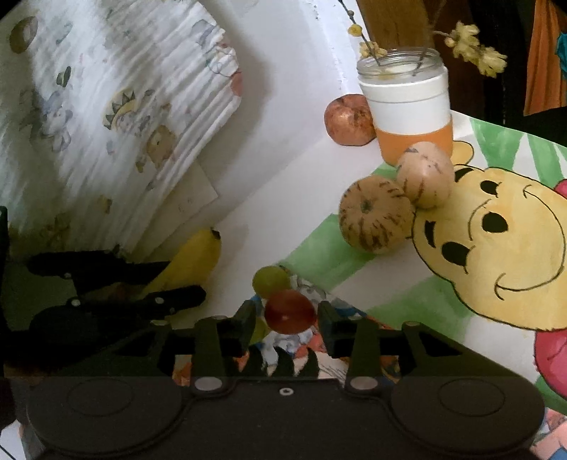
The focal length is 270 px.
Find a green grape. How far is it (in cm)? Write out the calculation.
Position in the image: (271, 280)
Endpoints: (253, 288), (288, 272)
Size in pixels = sqrt((288 - 253)**2 + (288 - 272)**2) = 38 px
Real size ~ 2.8 cm
Distance from the camera = focal length * real size / size in pixels = 270 * 2.8 / 38 = 19.9 cm
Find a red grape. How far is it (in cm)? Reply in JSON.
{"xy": [290, 311], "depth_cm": 13.8}
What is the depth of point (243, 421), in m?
0.04
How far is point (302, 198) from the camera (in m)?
0.26
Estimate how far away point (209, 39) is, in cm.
16.9
